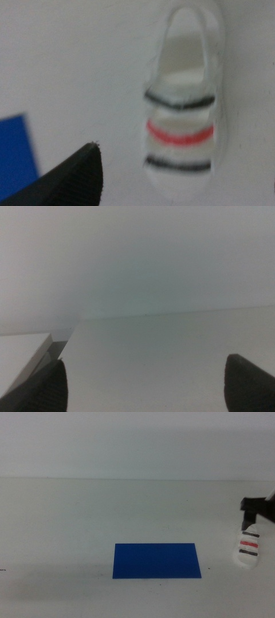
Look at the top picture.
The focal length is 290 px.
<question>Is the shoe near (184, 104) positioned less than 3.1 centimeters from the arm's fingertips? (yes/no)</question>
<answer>No</answer>
